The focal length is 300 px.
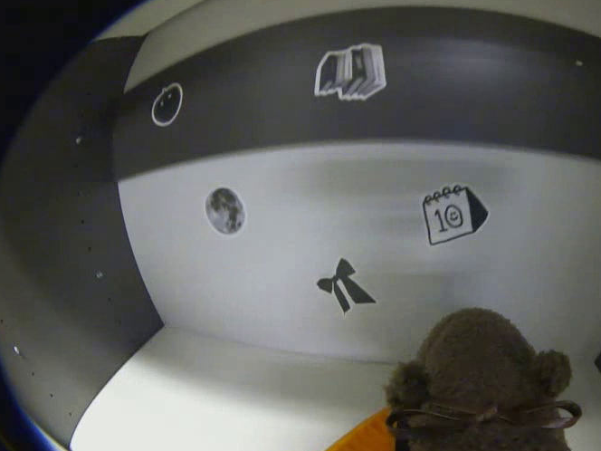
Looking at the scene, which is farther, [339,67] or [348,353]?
[348,353]

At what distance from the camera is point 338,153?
0.18 metres

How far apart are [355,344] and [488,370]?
0.509ft

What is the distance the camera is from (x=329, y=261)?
21.0cm

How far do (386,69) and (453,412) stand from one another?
0.681ft

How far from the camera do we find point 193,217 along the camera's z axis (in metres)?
0.25

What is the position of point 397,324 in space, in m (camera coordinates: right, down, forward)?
(0.074, 0.089, 0.207)

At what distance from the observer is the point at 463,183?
156mm

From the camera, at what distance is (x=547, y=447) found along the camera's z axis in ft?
0.13

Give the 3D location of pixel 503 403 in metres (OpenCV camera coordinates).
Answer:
(0.066, 0.072, 0.064)

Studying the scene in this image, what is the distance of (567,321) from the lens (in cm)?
14.4

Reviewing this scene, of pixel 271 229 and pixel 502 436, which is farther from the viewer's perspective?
pixel 271 229

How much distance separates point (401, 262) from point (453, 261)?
0.04 m

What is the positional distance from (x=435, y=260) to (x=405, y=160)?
0.261 ft

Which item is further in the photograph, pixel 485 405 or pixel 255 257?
pixel 255 257

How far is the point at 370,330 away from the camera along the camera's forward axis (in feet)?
0.71

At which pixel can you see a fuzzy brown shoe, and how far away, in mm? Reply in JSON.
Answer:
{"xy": [481, 393], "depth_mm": 74}

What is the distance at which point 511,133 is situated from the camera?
5.28 inches
